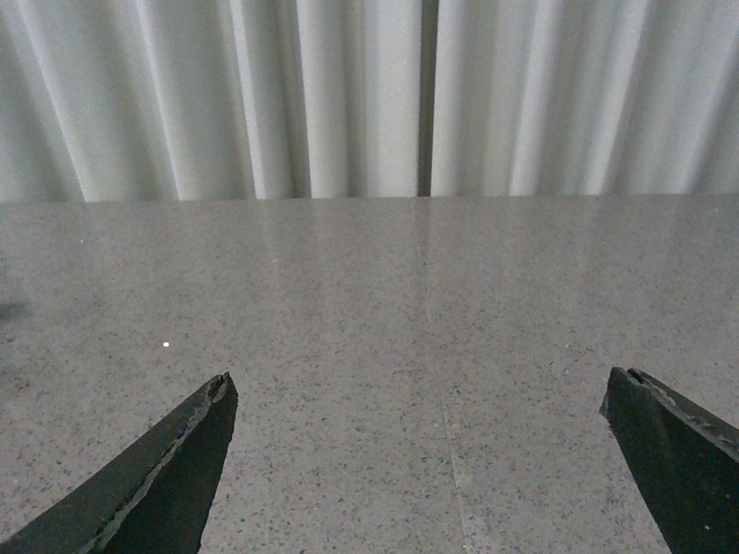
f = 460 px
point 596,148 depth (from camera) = 668 mm
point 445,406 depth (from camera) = 315 mm
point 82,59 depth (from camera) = 599 mm
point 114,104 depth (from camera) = 643 mm
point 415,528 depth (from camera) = 240 mm
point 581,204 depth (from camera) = 650 mm
